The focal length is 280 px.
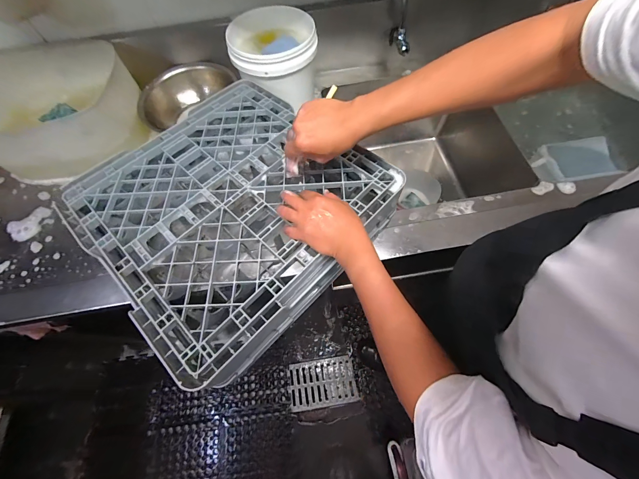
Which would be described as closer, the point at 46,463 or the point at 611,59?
the point at 611,59

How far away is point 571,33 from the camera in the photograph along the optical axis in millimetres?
282

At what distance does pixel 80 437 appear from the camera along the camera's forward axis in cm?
115.0

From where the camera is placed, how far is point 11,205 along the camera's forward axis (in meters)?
0.719

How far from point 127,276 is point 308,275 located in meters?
0.303

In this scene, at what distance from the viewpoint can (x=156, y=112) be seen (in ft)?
2.511

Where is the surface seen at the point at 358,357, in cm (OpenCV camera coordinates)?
(18.2, 55.6, 131.1)

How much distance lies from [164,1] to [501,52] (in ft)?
2.647

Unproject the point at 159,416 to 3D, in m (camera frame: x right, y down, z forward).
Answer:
(-0.674, 0.749, 1.171)

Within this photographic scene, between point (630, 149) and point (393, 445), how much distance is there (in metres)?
1.229

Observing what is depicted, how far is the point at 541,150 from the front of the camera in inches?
30.03

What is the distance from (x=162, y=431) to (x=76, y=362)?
0.501 meters

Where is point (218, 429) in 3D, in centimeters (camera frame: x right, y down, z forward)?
(-43.2, 81.1, 118.5)

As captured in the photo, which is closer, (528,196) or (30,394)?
(528,196)

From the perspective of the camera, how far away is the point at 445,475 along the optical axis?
262 millimetres

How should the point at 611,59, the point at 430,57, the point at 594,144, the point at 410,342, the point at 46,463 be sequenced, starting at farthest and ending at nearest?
1. the point at 46,463
2. the point at 430,57
3. the point at 594,144
4. the point at 410,342
5. the point at 611,59

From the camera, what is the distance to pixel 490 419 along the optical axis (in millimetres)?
255

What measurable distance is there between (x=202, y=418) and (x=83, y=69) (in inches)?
51.93

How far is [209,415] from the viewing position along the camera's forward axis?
3.954 ft

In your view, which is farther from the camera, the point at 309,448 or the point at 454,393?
the point at 309,448

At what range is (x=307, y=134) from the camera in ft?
1.350

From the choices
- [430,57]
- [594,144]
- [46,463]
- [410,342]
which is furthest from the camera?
[46,463]

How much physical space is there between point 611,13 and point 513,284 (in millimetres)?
259
